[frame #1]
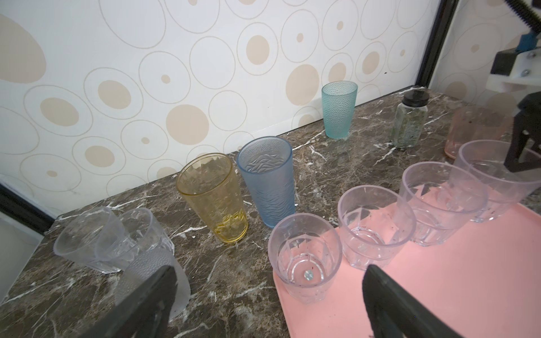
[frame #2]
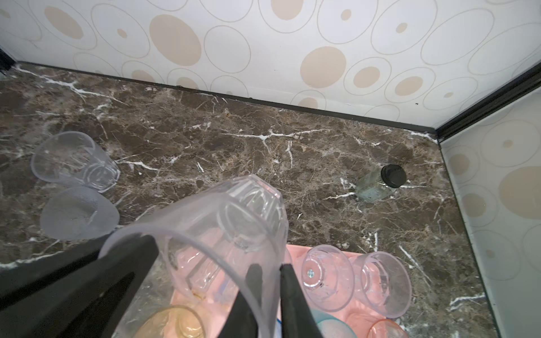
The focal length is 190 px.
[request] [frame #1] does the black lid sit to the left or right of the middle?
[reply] Right
